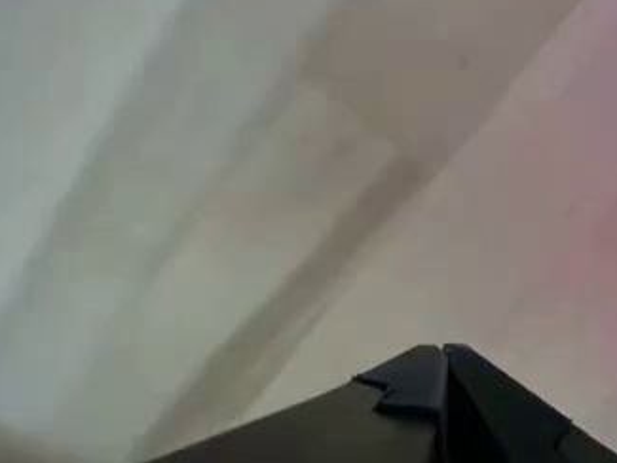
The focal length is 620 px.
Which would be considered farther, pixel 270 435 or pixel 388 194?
pixel 388 194

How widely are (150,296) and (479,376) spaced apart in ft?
0.417

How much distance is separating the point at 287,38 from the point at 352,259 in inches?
2.57

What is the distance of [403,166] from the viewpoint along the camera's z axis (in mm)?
179

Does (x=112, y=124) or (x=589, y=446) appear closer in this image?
(x=589, y=446)

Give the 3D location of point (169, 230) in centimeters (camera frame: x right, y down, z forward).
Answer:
(-4.0, 0.0, 18.5)

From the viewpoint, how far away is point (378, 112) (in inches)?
6.89

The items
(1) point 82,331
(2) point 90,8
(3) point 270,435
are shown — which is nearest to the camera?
(3) point 270,435

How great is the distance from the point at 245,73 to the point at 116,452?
5.11 inches

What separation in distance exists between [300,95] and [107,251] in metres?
0.073

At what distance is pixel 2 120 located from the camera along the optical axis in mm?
178

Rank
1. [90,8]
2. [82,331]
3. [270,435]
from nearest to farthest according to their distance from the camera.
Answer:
[270,435] → [90,8] → [82,331]

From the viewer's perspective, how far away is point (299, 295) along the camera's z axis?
190 millimetres

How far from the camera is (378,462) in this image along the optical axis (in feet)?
0.193

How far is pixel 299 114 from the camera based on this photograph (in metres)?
0.176

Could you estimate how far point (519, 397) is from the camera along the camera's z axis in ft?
0.262

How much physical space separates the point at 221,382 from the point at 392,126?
97 millimetres

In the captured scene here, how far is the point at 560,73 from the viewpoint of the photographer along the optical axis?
170 millimetres

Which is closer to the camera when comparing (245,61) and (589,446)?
(589,446)

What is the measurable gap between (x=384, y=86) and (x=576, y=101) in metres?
0.055

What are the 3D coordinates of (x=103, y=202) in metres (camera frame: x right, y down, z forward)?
(-0.058, -0.008, 0.183)

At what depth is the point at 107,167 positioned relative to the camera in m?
0.181

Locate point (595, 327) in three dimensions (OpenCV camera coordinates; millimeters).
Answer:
(93, 31, 190)
